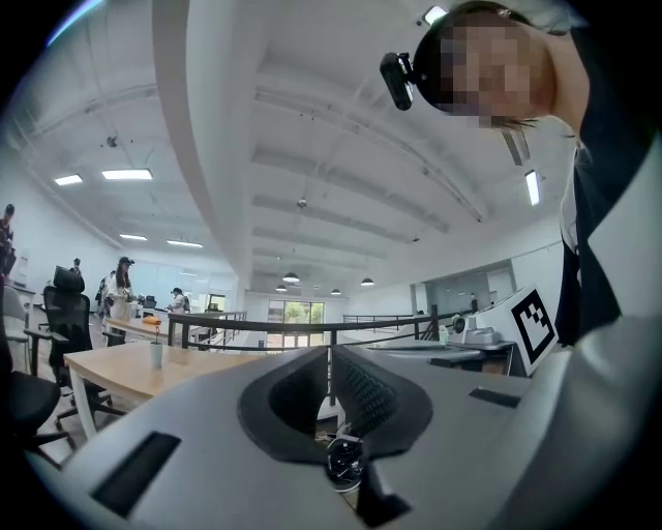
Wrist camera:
Tell me if pixel x=281, y=259 is beyond 10 meters from the camera.
No.

What is the Euclidean distance between pixel x=386, y=123 and pixel x=259, y=162, in m?
My estimate is 2.13 meters.

For this image, determine the depth of pixel x=271, y=283. Answer in m.
6.88 meters.

